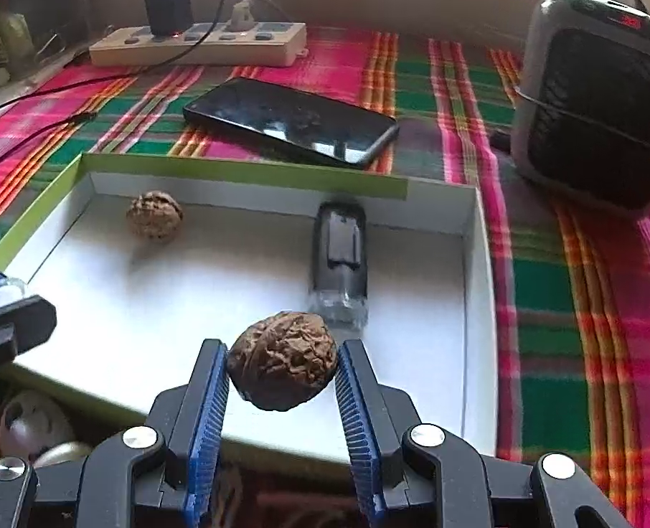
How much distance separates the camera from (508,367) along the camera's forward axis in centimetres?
18.8

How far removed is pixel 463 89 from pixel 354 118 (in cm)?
14.1

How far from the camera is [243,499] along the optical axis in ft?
0.468

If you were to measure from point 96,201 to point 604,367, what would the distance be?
0.315m

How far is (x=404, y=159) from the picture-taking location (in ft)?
0.966

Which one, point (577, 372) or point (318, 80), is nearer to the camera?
point (577, 372)

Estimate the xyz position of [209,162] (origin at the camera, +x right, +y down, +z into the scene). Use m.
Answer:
(-0.064, -0.056, 0.235)

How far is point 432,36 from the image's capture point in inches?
19.02

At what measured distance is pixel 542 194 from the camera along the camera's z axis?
270 mm

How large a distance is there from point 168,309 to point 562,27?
0.264 meters

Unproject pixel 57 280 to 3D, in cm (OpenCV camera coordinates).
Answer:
(-15.0, 1.1, 21.6)

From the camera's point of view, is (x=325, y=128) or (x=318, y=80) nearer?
(x=325, y=128)

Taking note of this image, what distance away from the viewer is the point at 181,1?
40.7 cm

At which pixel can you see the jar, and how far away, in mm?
(4, 290), 137 mm

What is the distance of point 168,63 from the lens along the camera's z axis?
0.424m

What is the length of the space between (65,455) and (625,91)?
0.320 meters

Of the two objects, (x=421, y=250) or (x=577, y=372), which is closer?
(x=577, y=372)

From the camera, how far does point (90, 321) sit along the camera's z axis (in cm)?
20.0

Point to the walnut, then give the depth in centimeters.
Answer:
[282, 359], 10.8 centimeters
